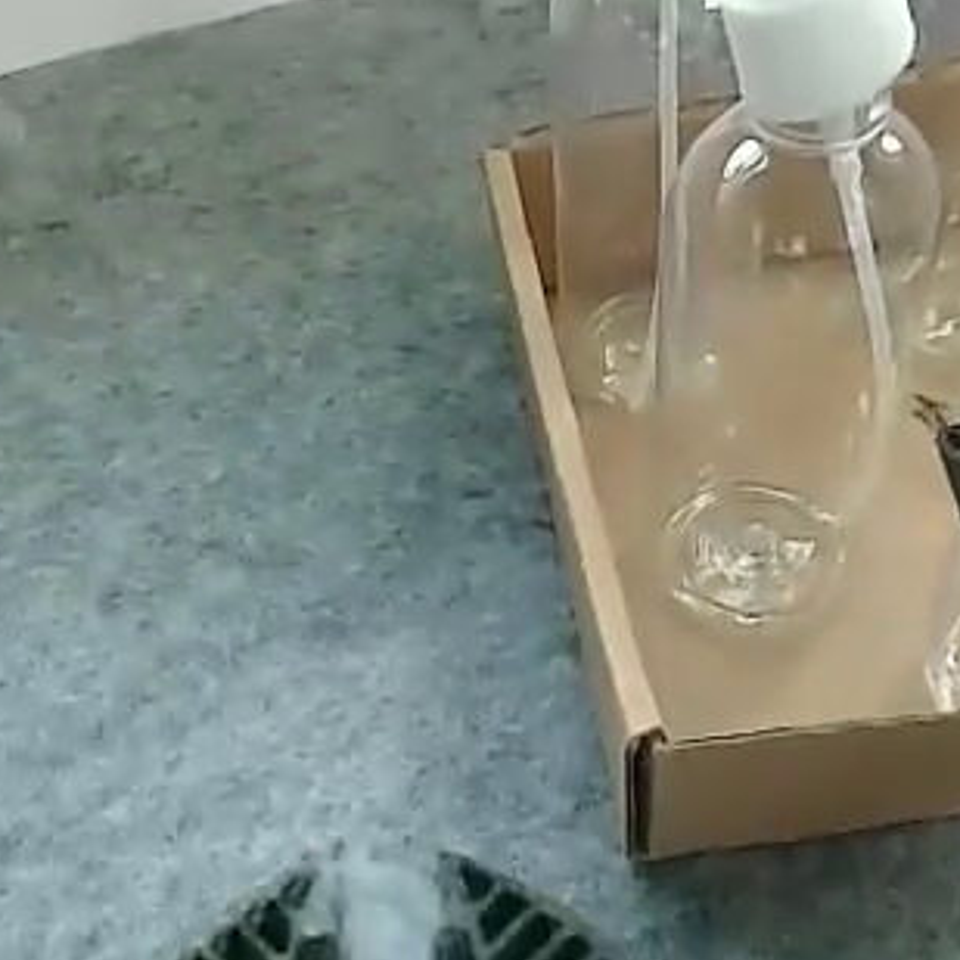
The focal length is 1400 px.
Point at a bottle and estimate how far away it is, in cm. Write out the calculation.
Pixel: (809, 197)
Edge pixels: (681, 275), (910, 290)
Span in pixels = √((910 - 681)² + (290 - 275)²) = 229 px
Real span ≈ 3.5 cm
Distance from the camera = focal length × real span / span in pixels = 1400 × 3.5 / 229 = 21.4 cm
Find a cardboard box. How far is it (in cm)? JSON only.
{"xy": [803, 734], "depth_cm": 21.3}
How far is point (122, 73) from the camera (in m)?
0.395
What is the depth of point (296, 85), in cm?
38.3
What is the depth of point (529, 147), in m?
0.292
